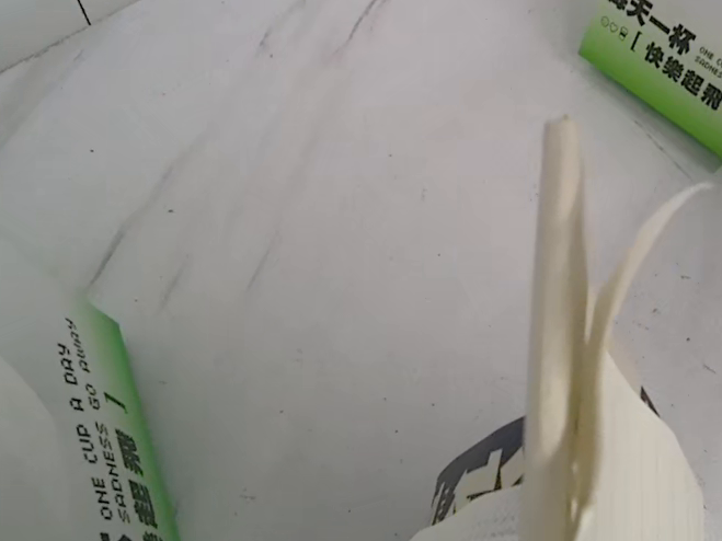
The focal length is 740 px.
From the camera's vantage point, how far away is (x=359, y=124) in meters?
0.423

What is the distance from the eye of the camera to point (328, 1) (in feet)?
1.541

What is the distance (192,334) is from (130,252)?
54 mm

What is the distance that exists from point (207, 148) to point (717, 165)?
28.7 centimetres

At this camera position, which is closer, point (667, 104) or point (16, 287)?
point (16, 287)

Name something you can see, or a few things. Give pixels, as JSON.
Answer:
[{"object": "receipt", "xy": [634, 524]}]

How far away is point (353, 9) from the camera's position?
1.526 feet

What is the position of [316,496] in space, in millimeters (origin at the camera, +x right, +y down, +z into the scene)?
(-15, 90, 331)

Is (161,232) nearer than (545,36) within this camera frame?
Yes

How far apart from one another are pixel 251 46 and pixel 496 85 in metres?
0.145

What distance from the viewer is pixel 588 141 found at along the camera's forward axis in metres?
0.412

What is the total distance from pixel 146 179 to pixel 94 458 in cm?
16.7

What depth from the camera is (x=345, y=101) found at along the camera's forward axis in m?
0.432

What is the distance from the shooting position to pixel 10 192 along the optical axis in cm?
41.0

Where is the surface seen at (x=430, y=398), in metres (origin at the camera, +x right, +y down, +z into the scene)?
(0.035, 0.055, 0.346)

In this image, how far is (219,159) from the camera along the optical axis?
0.416 m

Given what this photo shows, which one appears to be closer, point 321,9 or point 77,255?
point 77,255

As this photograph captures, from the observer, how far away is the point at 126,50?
453 mm
